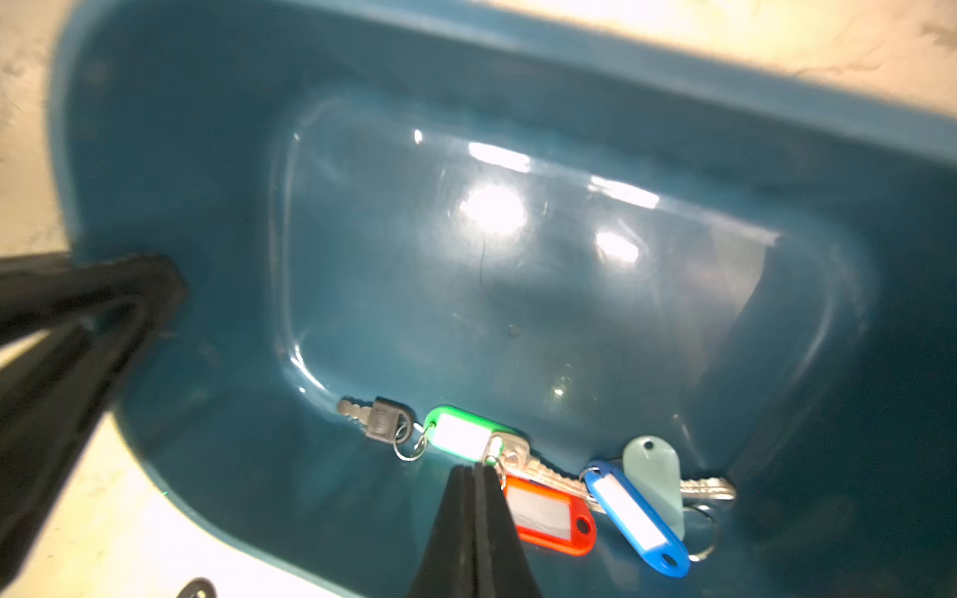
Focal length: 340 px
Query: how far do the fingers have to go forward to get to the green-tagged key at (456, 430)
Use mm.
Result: 52 mm
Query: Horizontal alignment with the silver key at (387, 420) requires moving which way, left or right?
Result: Left
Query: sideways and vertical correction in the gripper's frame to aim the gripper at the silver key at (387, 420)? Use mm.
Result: Left by 42 mm, down by 33 mm
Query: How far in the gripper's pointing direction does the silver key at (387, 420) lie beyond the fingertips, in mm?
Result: 56 mm
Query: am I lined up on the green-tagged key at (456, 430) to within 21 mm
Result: No
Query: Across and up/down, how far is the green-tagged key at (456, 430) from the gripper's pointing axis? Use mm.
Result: Left by 8 mm, down by 35 mm
